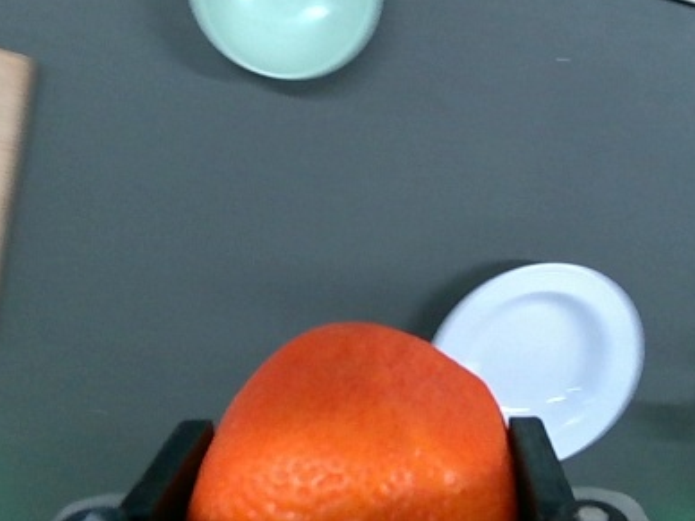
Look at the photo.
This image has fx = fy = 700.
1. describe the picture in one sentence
A wrist-camera view of a gripper holding a bright orange-red, fruit-like object over a grey surface, with a white dish to the right and part of a pale green bowl at the top.
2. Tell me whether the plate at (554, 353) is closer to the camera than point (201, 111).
No.
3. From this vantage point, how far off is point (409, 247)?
636 mm.
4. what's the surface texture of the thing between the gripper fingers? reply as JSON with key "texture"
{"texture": "dimpled"}
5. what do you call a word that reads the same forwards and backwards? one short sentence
It's called a palindrome.
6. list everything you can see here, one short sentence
An orange-red fruit-like object, two dark gripper fingers, a white plate, a pale green bowl and the edge of something light brown on a grey surface.
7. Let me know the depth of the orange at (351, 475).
139 mm.
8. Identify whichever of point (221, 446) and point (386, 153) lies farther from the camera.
Point (386, 153).
